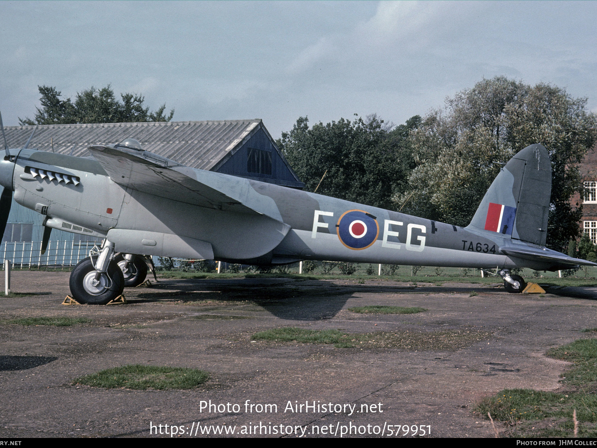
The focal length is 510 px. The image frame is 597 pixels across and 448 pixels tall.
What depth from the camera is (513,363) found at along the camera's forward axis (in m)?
6.52

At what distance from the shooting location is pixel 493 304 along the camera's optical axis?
12.6 meters

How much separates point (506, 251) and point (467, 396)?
10.3 m

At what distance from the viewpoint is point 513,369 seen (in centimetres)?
620

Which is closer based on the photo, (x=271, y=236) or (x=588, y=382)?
(x=588, y=382)

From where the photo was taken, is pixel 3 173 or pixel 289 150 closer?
pixel 3 173

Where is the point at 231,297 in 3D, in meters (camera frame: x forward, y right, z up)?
(13.71, -1.81, -1.98)

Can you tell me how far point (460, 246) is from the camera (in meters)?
14.3

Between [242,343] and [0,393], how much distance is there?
347 centimetres

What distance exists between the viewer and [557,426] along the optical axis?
419 centimetres

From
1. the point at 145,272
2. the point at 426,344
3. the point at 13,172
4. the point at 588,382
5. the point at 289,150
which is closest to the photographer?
the point at 588,382

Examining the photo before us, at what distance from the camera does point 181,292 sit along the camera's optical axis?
580 inches

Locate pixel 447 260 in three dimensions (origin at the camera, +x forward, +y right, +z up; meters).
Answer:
(14.24, 4.14, -1.02)

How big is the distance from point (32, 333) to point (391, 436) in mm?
6512

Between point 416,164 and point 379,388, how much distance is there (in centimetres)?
4419

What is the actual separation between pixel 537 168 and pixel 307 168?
110 feet

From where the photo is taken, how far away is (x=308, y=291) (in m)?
15.4

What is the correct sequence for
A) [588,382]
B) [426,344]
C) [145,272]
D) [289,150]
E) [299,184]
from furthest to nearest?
[289,150], [299,184], [145,272], [426,344], [588,382]

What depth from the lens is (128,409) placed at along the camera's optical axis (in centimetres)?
455

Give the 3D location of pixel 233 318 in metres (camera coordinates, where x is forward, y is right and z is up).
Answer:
(10.25, -1.32, -1.90)

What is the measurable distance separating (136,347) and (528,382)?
519 centimetres

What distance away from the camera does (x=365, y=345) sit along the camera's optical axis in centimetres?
774

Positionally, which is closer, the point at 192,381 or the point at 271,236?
the point at 192,381
